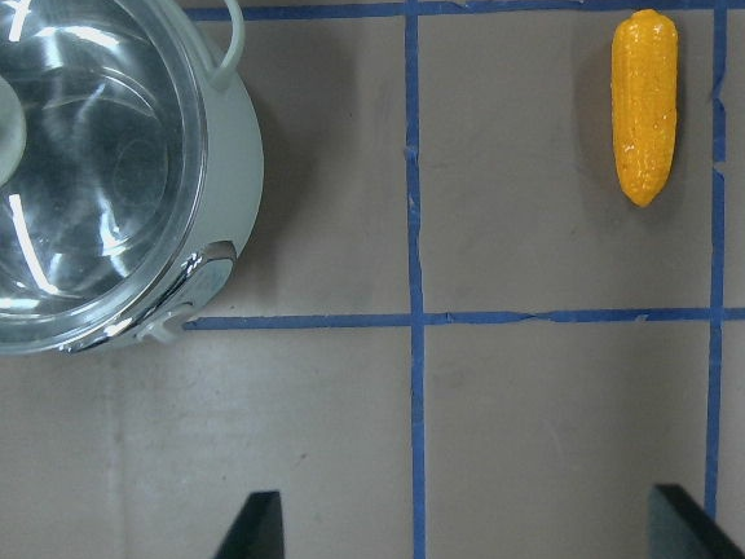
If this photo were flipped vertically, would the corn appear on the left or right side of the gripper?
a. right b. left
a
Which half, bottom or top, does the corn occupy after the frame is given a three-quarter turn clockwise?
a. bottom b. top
b
